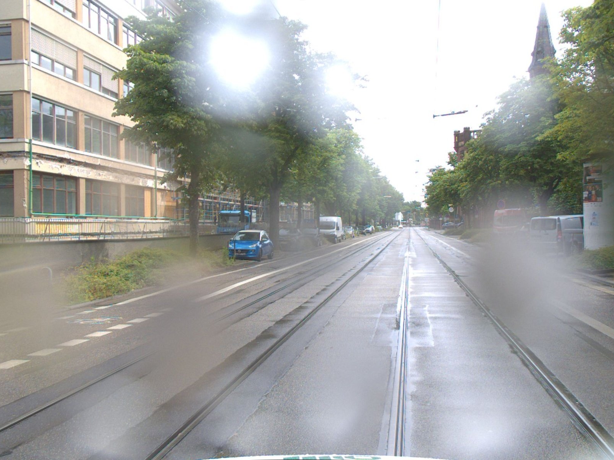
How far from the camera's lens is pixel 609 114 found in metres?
22.4

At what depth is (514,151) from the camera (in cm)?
4032

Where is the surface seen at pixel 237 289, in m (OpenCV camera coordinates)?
(-1.77, 1.45, 15.74)

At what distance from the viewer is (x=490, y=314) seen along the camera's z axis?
11.0 m

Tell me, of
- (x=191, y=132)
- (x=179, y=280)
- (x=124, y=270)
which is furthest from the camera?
(x=191, y=132)

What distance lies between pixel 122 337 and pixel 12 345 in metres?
1.53

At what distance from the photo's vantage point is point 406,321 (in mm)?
10198

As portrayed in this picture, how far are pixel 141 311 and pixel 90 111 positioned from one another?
32.5m

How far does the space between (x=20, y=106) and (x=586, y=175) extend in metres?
29.5

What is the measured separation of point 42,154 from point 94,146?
7.74 metres

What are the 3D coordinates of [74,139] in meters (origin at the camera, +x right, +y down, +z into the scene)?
(-15.21, -5.63, 40.31)

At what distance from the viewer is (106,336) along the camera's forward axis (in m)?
9.33

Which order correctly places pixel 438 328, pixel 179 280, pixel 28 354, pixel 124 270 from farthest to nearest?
pixel 179 280 > pixel 124 270 > pixel 438 328 > pixel 28 354

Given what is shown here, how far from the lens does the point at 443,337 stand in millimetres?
8412

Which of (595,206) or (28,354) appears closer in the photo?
(28,354)

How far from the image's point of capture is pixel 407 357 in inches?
287

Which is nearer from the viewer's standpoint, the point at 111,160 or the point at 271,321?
the point at 271,321

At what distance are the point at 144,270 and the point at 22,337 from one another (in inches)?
327

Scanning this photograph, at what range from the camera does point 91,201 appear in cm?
4202

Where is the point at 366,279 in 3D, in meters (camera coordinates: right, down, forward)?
(1.69, 1.34, 17.76)

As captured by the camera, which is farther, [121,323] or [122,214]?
[122,214]

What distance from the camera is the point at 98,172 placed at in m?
42.7

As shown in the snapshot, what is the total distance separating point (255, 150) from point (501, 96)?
60.6ft
